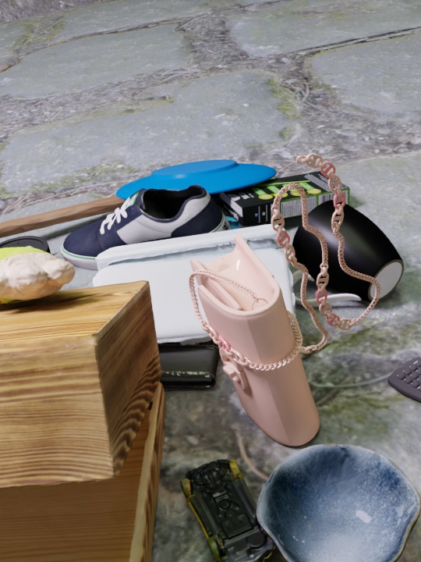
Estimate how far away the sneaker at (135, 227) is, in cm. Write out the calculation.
Edges: (61, 251), (216, 203)
Real size across the line of sight ≈ 20.1 cm
Size in pixels = √((216 − 61)² + (251 − 203)²) = 162 px
Focal length ≈ 720 px
Depth = focal length × real size / size in pixels = 720 × 20.1 / 162 = 89.3 cm
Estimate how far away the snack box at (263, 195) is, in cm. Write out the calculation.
Edges: (227, 212), (332, 193)
Real size across the line of sight ≈ 13.9 cm
Size in pixels = √((332 − 227)² + (212 − 193)²) = 107 px
Depth = focal length × real size / size in pixels = 720 × 13.9 / 107 = 93.5 cm
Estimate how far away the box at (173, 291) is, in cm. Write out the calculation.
Edges: (93, 285), (285, 256)
Real size across the line of sight ≈ 20.4 cm
Size in pixels = √((285 − 93)² + (285 − 256)²) = 194 px
Depth = focal length × real size / size in pixels = 720 × 20.4 / 194 = 75.7 cm
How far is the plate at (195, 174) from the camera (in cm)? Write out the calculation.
Edges: (127, 183), (275, 175)
Real size across the line of sight ≈ 20.6 cm
Size in pixels = √((275 − 127)² + (183 − 175)²) = 148 px
Depth = focal length × real size / size in pixels = 720 × 20.6 / 148 = 100.2 cm
